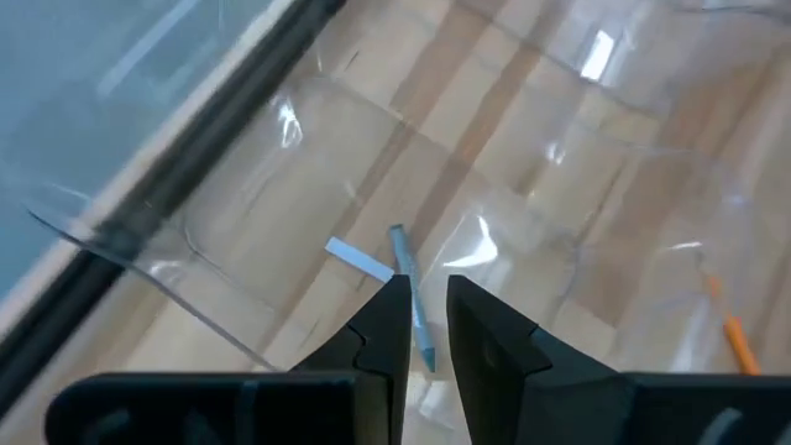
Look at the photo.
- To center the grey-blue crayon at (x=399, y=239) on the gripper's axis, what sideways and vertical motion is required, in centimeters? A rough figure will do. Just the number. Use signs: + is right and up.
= (-1, -4)
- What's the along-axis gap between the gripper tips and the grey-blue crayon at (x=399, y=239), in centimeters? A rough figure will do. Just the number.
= 14
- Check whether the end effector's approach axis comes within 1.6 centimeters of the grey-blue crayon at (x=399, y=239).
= no
